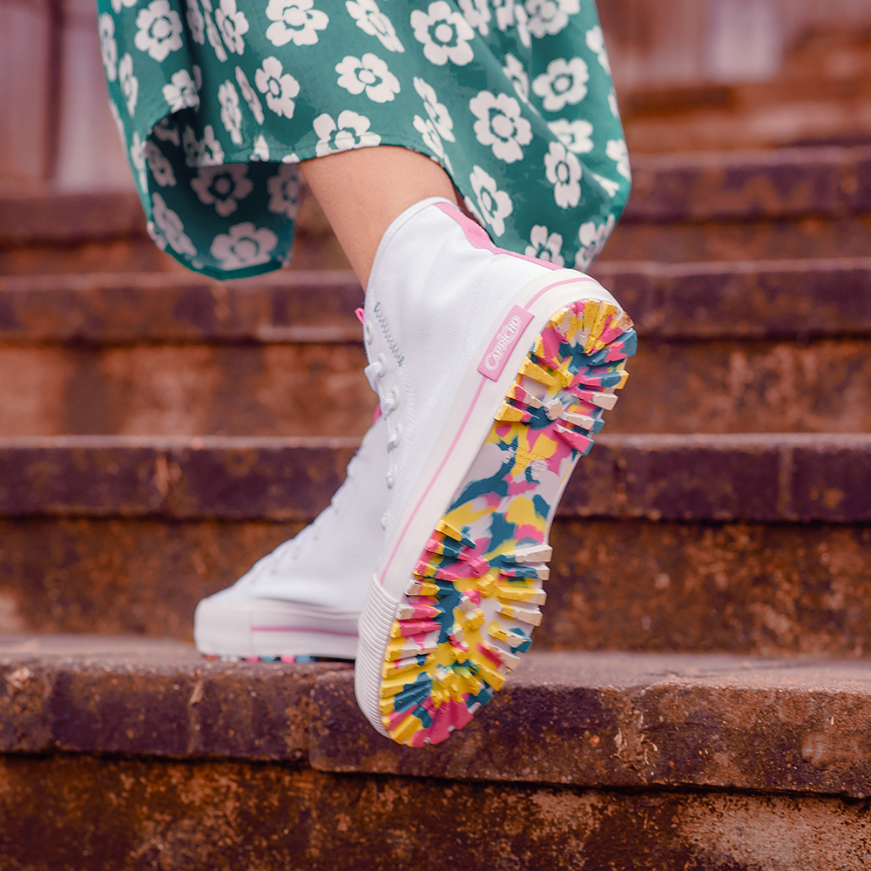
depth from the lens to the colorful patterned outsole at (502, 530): Maybe 653 millimetres.
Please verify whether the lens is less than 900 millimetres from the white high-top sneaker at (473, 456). yes
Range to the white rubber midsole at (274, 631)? The depth is 824 millimetres.
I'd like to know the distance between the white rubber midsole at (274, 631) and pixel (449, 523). About 227 millimetres, straight-line.
